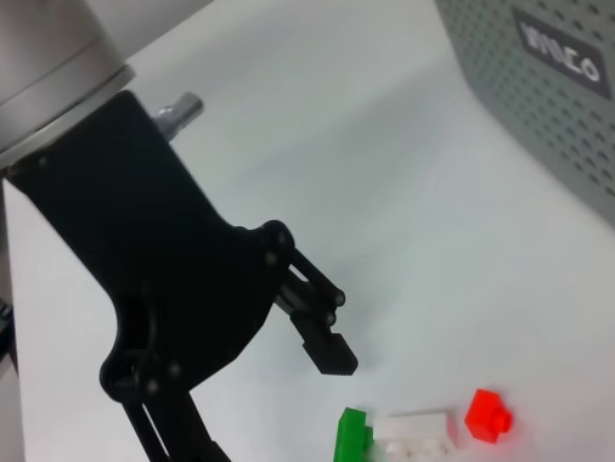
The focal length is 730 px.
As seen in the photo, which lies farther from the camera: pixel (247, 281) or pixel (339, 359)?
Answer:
pixel (339, 359)
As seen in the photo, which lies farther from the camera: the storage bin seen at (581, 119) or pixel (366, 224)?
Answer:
pixel (366, 224)
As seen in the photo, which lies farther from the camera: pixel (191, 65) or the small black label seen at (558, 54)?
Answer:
pixel (191, 65)
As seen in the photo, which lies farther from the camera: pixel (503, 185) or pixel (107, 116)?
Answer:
pixel (503, 185)
